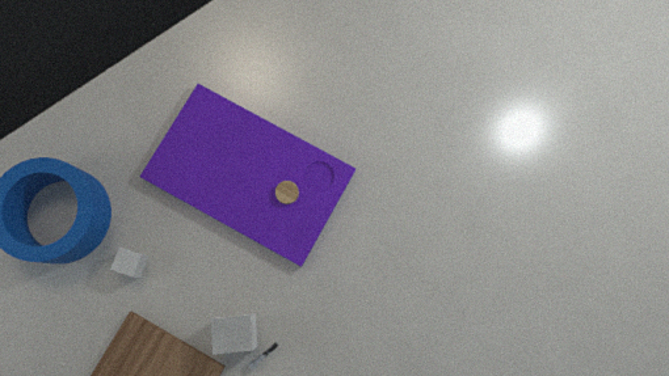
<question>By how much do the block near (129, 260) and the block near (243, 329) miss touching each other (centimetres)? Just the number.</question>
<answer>9.4</answer>
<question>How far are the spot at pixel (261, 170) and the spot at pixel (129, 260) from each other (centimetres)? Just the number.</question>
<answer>16.6</answer>
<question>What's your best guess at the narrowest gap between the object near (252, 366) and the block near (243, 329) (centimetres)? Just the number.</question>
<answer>0.7</answer>
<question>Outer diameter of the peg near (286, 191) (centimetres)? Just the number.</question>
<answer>2.5</answer>
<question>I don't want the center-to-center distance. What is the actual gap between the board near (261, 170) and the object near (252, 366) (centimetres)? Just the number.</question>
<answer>8.2</answer>
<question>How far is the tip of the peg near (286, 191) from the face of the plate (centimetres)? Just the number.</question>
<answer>0.7</answer>
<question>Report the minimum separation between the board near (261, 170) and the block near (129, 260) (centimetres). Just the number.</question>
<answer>6.9</answer>
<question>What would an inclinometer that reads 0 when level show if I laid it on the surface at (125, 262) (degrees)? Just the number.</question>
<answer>0</answer>
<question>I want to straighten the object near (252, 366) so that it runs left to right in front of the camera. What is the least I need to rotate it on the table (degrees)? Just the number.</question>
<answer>41</answer>
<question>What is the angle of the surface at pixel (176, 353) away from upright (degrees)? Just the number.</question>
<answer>90</answer>
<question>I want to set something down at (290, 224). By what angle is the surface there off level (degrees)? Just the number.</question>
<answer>0</answer>
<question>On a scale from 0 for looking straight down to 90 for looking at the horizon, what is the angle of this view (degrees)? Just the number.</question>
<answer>11</answer>
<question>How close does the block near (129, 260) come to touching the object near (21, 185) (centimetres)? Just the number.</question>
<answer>2.8</answer>
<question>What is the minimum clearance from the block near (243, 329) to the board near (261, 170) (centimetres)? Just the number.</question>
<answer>6.7</answer>
